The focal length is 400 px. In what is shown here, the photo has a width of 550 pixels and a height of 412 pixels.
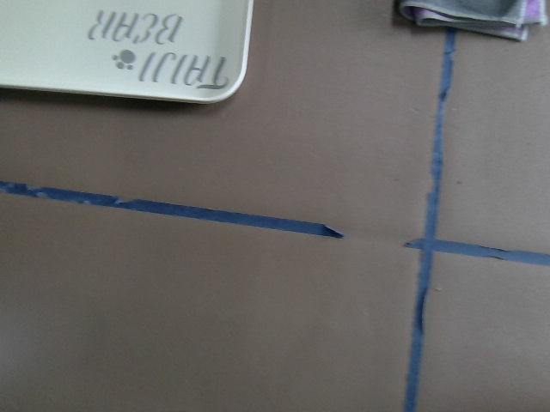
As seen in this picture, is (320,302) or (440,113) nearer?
(320,302)

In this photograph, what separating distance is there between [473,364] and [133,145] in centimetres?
34.1

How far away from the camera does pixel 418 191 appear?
1.128ft

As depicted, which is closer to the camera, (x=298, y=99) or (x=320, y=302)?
(x=320, y=302)

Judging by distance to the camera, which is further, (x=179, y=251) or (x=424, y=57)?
(x=424, y=57)

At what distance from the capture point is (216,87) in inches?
13.84

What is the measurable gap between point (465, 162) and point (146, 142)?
0.28m

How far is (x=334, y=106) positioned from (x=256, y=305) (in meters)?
0.19

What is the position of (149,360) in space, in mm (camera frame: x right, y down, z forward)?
(-103, 127, 323)

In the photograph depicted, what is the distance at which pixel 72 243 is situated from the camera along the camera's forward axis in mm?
334

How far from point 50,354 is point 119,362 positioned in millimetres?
57

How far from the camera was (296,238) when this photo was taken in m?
0.34

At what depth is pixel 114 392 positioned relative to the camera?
1.049 ft

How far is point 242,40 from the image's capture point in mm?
355

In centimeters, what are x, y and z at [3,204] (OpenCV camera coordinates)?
(-23.2, 0.0, 33.7)

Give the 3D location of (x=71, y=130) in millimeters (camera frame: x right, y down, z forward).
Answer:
(-178, -65, 346)

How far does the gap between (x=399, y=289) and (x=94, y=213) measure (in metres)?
0.27

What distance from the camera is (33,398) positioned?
318mm

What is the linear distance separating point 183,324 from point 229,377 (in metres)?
0.06

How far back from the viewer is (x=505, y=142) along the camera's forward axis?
0.35 meters

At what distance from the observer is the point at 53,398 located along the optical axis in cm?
31.8
